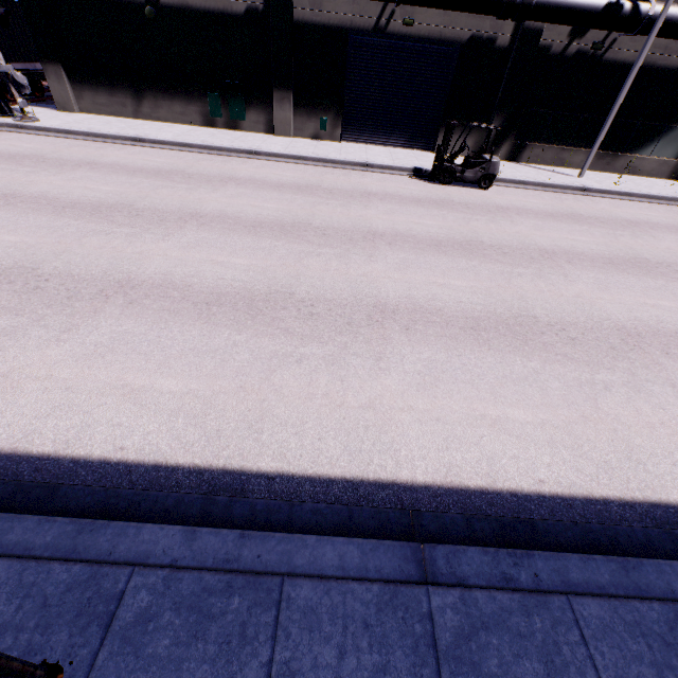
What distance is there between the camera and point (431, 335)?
618cm

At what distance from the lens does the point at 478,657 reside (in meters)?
2.62

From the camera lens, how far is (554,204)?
44.7 ft

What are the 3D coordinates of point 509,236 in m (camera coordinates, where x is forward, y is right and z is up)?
(10.41, 5.22, 3.14)

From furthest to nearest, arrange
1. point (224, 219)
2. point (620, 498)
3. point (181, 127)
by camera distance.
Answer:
point (181, 127)
point (224, 219)
point (620, 498)

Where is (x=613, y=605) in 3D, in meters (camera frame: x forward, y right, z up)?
(2.97, 2.41, -2.34)

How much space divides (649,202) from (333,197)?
14.8 metres

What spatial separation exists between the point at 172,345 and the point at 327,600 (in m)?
4.13

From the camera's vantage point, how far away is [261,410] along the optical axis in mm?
4543

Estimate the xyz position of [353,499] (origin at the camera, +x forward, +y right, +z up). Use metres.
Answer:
(3.74, 0.16, -1.77)

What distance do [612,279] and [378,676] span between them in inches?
397

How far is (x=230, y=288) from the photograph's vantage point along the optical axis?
6742 mm

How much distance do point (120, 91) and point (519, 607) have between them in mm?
23778

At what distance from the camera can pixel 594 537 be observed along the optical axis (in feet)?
11.8

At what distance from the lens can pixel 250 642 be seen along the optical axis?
8.42 ft

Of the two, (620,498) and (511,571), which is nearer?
(511,571)

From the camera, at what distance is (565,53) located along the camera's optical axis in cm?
1550

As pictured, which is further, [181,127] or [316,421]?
[181,127]

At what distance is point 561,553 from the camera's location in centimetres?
324

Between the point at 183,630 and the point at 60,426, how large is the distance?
9.48ft

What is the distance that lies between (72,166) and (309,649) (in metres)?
15.1

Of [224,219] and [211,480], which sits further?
[224,219]

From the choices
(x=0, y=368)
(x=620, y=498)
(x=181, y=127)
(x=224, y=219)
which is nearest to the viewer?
(x=620, y=498)
